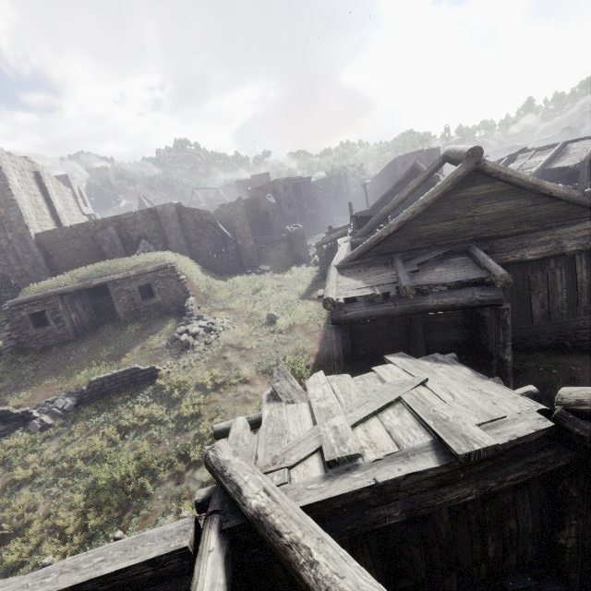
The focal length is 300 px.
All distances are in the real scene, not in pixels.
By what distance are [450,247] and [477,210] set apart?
1.33 meters

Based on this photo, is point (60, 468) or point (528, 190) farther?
point (60, 468)

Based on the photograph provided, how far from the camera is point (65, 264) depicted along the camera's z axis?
22.4m

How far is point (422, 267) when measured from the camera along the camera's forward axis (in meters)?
9.23

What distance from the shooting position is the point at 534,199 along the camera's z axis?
863 centimetres

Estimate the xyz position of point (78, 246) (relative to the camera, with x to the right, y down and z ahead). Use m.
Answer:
(-16.44, -3.74, 22.34)

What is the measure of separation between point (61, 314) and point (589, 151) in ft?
112

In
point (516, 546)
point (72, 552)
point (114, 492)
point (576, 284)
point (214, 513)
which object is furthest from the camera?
point (576, 284)

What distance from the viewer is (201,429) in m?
9.40

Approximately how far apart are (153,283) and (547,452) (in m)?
17.2

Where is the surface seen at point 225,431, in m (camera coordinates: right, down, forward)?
(-1.41, 2.75, 5.98)

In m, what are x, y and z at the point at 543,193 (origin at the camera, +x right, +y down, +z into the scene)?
(7.09, -2.92, 8.45)

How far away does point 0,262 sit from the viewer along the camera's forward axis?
21234 millimetres

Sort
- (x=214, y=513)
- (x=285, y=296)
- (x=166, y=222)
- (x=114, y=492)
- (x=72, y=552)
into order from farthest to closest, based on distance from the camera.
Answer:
1. (x=166, y=222)
2. (x=285, y=296)
3. (x=114, y=492)
4. (x=72, y=552)
5. (x=214, y=513)

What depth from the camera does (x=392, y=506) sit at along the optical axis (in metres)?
3.73

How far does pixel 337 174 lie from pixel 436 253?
195 ft

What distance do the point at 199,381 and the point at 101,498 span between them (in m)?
4.34

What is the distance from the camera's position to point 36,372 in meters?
14.1

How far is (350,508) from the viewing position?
3660 mm

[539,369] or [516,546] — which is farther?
[539,369]

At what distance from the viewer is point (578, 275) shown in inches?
348

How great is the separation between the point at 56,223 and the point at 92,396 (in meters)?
21.4

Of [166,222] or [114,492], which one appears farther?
[166,222]
